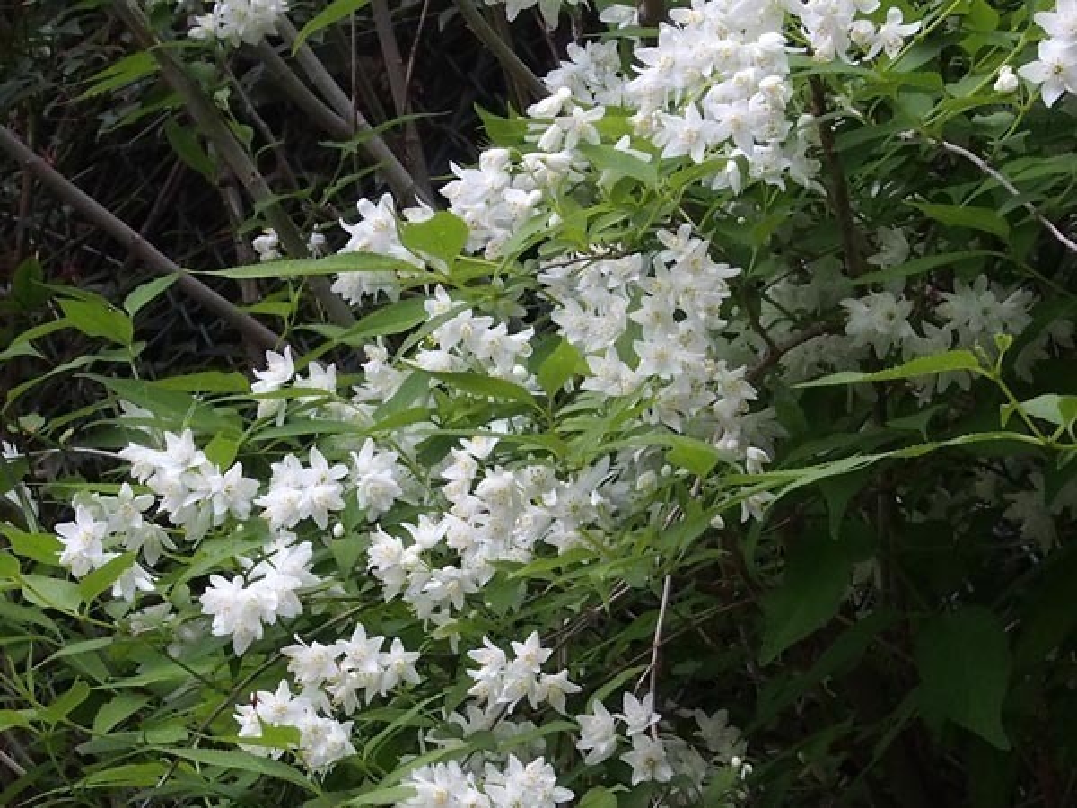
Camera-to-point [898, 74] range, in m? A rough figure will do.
1.4
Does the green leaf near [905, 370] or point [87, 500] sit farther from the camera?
point [87, 500]
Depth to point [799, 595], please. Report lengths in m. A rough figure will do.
1.4
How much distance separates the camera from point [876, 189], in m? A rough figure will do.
1.5
